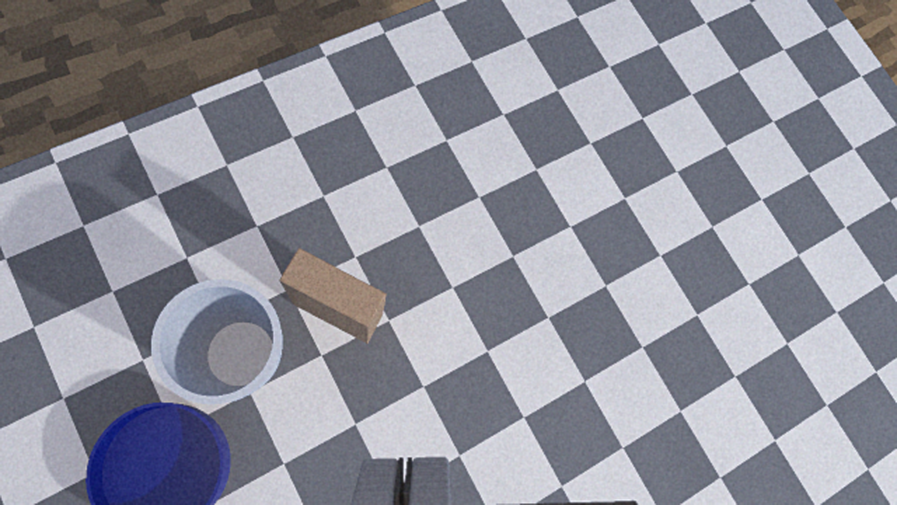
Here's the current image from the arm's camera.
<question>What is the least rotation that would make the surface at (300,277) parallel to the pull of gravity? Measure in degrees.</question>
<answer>90°.</answer>
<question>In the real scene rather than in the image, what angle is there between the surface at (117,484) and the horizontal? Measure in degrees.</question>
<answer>0°.</answer>
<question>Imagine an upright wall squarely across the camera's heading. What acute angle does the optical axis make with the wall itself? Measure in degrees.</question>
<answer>17°.</answer>
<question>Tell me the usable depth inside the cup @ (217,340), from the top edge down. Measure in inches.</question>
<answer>3.1 in.</answer>
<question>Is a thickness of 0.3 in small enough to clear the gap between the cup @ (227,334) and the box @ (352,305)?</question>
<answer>Yep.</answer>
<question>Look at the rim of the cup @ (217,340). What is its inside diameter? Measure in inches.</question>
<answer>2.7 in.</answer>
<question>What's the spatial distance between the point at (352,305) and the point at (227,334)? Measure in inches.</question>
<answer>5.0 in.</answer>
